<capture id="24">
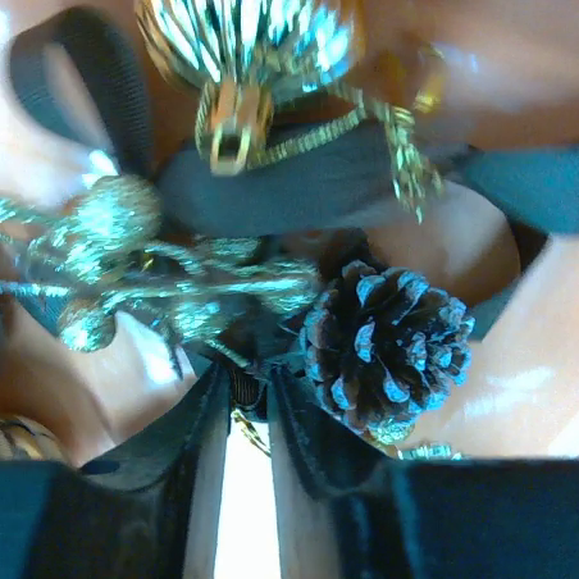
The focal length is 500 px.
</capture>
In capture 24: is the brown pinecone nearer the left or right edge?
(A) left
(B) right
(B)
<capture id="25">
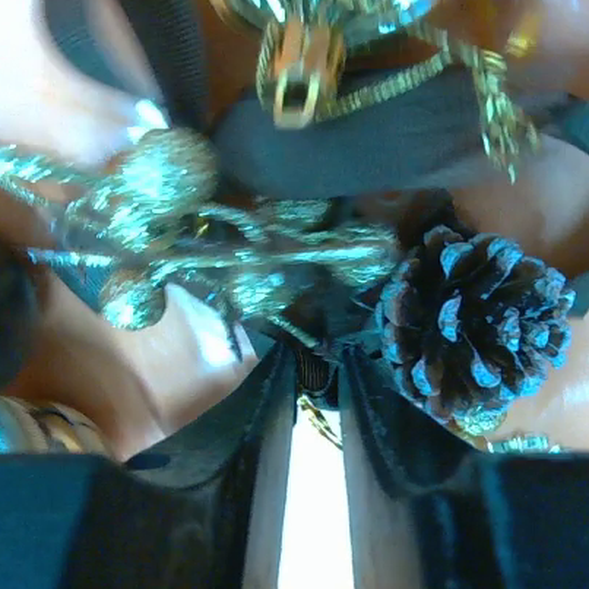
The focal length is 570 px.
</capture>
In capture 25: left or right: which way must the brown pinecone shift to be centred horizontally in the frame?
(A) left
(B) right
(A)
